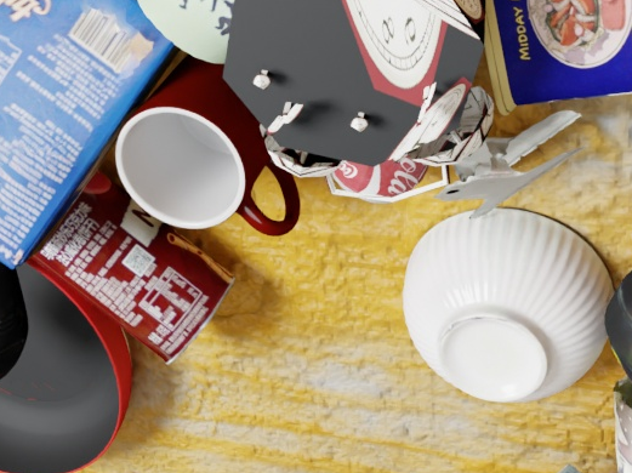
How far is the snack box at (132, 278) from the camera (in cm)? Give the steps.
Endpoints: (65, 215), (205, 324)
Physical size ≈ 10.9 cm
Size in the image = √((205 - 65)² + (324 - 215)²) = 177 px
Focal length ≈ 1110 px
Distance = focal length × physical size / size in the image = 1110 × 10.9 / 177 = 68.4 cm
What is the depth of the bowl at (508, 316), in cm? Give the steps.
Endpoints: (402, 296), (612, 296)
Physical size ≈ 11.6 cm
Size in the image = 612 - 402 = 210 px
Distance = focal length × physical size / size in the image = 1110 × 11.6 / 210 = 61.3 cm
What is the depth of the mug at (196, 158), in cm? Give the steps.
Endpoints: (118, 174), (292, 174)
Physical size ≈ 9.5 cm
Size in the image = 292 - 118 = 174 px
Distance = focal length × physical size / size in the image = 1110 × 9.5 / 174 = 60.6 cm
